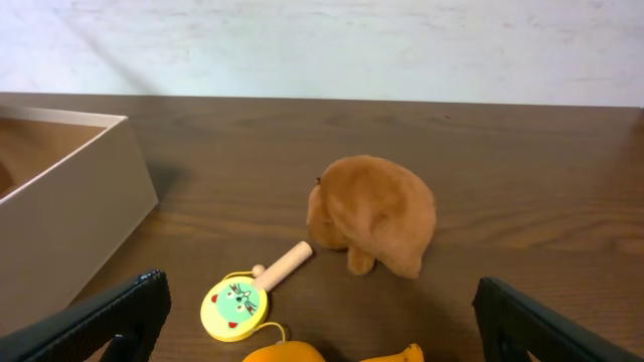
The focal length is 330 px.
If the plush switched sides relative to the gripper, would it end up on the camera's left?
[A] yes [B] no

A

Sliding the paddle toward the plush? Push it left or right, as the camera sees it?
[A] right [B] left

A

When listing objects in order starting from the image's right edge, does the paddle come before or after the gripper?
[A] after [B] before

A

